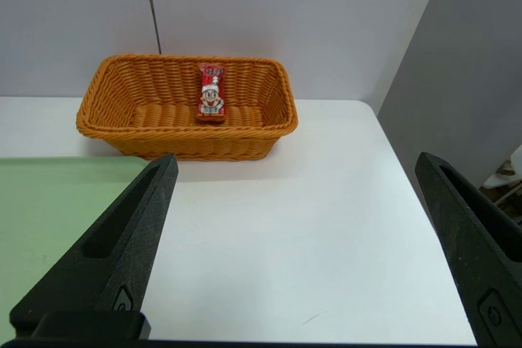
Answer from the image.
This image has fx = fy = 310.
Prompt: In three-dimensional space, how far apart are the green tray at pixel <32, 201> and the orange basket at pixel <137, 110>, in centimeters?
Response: It's about 21.2 centimeters.

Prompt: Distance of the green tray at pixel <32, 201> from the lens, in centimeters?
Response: Maybe 41.3 centimeters.

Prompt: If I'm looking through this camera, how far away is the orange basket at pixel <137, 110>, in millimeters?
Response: I'd estimate 537 millimeters.

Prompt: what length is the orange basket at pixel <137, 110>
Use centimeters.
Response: It's 29.4 centimeters long.

